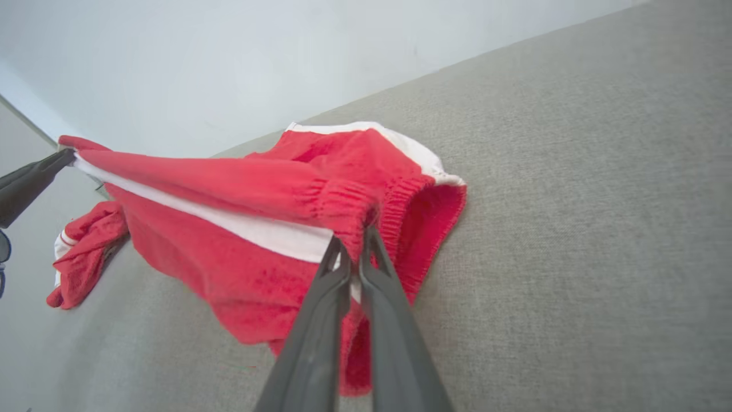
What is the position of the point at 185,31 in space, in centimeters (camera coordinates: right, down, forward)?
(-41.0, -44.1, 60.6)

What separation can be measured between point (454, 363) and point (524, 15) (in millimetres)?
573

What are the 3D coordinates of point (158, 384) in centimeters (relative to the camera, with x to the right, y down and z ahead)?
(-16.7, 12.5, 21.4)

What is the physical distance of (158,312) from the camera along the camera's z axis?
0.861ft

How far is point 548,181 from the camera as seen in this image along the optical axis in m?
0.16

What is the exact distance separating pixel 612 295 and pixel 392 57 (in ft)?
1.88

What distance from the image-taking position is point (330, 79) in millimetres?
612

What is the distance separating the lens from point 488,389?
0.12 m

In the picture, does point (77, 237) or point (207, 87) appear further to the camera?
point (207, 87)

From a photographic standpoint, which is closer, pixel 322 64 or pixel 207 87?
pixel 322 64

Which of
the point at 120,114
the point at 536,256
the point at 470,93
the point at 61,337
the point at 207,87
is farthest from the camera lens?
the point at 120,114

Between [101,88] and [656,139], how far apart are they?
1163 millimetres

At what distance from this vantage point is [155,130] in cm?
83.6

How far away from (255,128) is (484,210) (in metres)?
0.74

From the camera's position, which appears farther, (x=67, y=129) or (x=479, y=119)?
(x=67, y=129)

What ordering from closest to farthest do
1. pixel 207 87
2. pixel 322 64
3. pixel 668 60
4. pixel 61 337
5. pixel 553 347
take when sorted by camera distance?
pixel 553 347 → pixel 668 60 → pixel 61 337 → pixel 322 64 → pixel 207 87

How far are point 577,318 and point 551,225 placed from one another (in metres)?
0.05

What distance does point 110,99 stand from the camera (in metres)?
0.78

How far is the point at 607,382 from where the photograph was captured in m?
0.10

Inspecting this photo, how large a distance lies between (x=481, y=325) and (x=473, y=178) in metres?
0.10

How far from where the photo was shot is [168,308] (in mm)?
257

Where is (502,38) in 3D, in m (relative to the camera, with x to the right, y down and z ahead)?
(0.239, -0.335, 0.483)

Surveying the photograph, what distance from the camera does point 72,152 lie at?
24.4 centimetres
